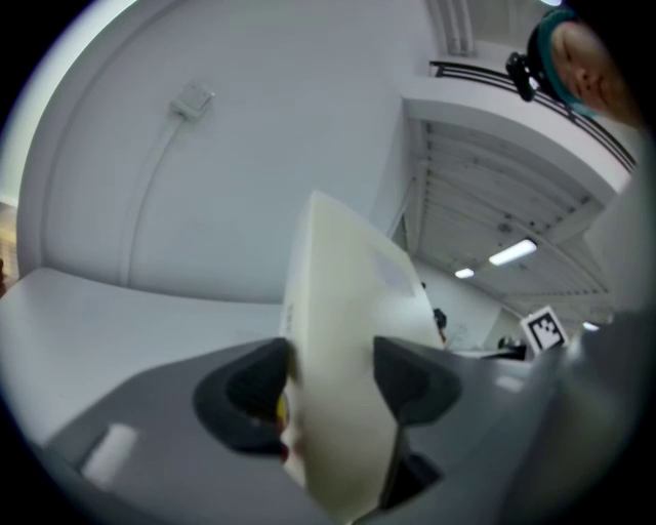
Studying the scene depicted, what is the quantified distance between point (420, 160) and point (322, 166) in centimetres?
141.3

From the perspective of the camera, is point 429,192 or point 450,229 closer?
point 429,192

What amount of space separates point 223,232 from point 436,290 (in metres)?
5.629

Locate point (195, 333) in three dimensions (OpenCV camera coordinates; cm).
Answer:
(-31.0, 16.5, 26.9)

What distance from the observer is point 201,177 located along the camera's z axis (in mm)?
313

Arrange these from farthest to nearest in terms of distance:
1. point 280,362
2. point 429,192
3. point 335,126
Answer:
point 429,192
point 335,126
point 280,362

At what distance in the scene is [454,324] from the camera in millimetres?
4093

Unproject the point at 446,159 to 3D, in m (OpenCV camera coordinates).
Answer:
(1.360, -1.204, 1.342)

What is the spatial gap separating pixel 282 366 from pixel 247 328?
1.301ft

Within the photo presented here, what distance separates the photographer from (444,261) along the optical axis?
171.69 inches

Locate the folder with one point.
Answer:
[343, 338]

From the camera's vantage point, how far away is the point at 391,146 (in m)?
0.976

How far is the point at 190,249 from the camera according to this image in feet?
1.197

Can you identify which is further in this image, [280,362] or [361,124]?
[361,124]

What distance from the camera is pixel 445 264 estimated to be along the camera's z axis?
4.351 metres

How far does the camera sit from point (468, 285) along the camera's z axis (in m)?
4.096

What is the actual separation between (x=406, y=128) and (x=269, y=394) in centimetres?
175.5

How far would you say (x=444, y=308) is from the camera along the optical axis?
427.7 centimetres
